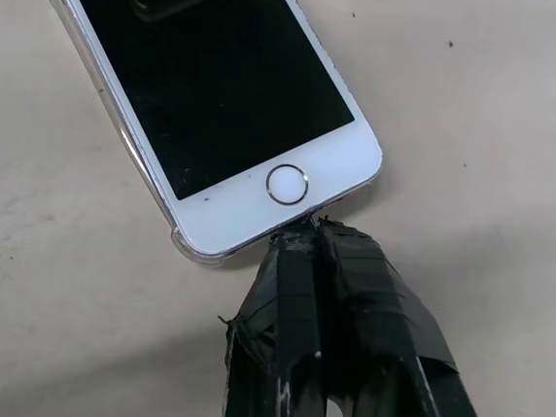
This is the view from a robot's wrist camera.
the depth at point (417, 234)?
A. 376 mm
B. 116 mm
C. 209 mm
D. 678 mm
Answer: B
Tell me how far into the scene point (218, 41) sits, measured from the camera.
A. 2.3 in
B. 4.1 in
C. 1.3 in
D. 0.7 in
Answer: B
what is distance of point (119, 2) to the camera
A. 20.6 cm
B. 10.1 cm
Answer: B
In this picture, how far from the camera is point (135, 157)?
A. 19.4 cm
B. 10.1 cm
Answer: B
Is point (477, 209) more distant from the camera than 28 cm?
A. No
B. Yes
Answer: A
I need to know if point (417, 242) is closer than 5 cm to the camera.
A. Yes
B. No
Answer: B
